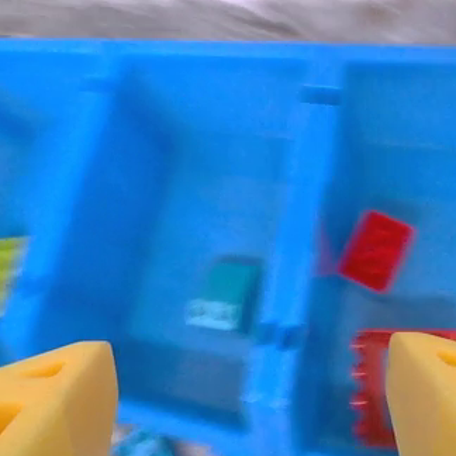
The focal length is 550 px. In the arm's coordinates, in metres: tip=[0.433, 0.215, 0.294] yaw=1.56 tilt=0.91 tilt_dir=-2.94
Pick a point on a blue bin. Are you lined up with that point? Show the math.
Blue bin: pixel (214, 59)
Spot straight below the gripper: (369, 397)
Error right in the picture ≈ -0.071 m
Error up in the picture ≈ 0.200 m
Picture right, in the arm's axes = (cos(yaw), sin(yaw)) = (cos(1.56), sin(1.56)) = (0.011, 1.000)
Picture up, in the arm's axes = (-sin(yaw), cos(yaw)) = (-1.000, 0.011)
Move = error right × picture right + error up × picture up = -0.071 × (0.011, 1.000) + 0.200 × (-1.000, 0.011) = (-0.201, -0.069) m
New position = tip + move = (0.433, 0.215) + (-0.201, -0.069) = (0.232, 0.146) m
Distance to move = √((-0.201)² + (-0.069)²) = 0.213 m
Lined up (within 0.02 m)? 0.213 ≥ 0.02, so no
